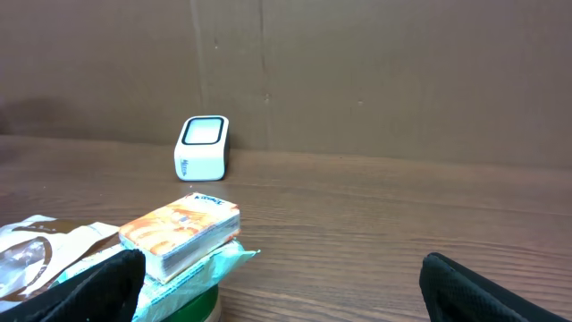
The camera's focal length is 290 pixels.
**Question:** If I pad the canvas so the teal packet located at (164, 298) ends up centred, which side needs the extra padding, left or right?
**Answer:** Left

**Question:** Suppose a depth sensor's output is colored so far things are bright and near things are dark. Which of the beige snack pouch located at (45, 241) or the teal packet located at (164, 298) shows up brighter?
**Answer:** The beige snack pouch

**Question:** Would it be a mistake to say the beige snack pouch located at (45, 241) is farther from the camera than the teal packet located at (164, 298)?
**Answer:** No

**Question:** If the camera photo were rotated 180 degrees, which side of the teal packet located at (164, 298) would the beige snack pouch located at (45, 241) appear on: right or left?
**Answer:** Right

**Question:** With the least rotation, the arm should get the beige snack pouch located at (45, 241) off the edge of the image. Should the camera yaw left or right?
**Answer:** Right

